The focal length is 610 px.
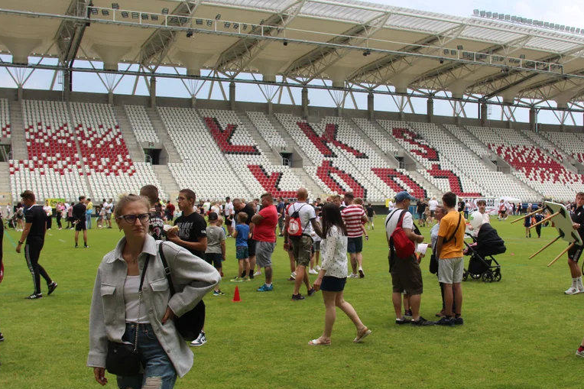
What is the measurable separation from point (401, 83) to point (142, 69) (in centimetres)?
1896

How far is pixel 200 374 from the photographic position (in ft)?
18.7

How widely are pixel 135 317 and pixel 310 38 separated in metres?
35.2

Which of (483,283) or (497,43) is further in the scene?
(497,43)

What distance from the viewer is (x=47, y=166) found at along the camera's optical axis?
3484cm

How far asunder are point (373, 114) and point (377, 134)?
2.90 m

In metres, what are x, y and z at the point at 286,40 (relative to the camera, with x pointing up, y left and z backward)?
(8.24, 0.29, -33.32)

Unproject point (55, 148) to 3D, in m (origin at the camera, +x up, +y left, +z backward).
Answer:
(2.63, 13.68, -36.34)

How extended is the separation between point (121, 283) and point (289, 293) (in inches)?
282

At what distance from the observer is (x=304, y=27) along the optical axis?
35222 millimetres

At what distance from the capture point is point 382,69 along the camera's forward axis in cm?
4385

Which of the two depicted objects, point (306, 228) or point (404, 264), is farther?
point (306, 228)

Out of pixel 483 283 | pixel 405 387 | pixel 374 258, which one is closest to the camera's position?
pixel 405 387

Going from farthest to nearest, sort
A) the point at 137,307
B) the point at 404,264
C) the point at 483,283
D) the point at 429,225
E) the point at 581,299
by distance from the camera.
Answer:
the point at 429,225 > the point at 483,283 > the point at 581,299 > the point at 404,264 > the point at 137,307

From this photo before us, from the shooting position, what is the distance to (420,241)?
7.47 meters

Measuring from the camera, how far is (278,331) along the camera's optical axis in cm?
744

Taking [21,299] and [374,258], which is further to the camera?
[374,258]

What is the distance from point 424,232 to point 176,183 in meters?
16.7

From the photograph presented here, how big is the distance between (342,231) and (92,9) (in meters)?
28.7

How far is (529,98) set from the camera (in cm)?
5354

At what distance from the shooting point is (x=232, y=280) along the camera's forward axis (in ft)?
39.0

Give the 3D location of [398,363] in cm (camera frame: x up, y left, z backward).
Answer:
(-167, -105, -595)

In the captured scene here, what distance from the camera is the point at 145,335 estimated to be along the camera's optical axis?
317 centimetres
